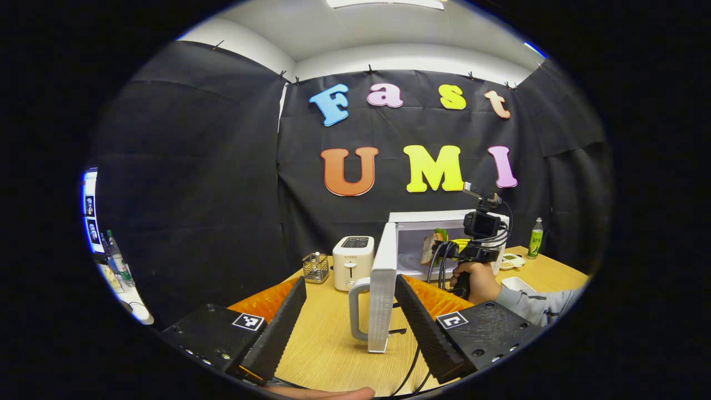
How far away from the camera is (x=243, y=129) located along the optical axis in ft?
2.270

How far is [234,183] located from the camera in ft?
2.218

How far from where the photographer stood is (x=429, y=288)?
0.115 metres

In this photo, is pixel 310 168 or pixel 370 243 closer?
pixel 370 243

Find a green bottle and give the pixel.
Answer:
(535,238)

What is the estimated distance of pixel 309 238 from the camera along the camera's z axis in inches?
36.42

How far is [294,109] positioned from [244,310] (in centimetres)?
119.3

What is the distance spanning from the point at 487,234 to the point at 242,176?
92.0cm

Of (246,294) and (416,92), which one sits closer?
(246,294)

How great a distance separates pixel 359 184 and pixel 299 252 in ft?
1.756

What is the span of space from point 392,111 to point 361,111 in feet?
0.592

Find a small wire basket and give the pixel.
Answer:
(315, 266)

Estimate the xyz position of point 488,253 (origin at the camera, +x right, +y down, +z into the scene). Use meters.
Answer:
(0.224, 0.096, 0.222)

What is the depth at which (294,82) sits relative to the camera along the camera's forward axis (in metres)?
0.966

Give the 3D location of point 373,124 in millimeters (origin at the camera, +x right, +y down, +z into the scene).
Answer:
(109, -500, 898)

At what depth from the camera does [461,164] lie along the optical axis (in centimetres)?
81.2

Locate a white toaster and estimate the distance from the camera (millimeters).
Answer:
(353, 261), 465 millimeters

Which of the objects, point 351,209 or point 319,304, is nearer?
point 319,304

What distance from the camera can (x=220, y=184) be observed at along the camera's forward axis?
60.9 centimetres

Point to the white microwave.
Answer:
[439,218]

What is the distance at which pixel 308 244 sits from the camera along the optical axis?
926mm
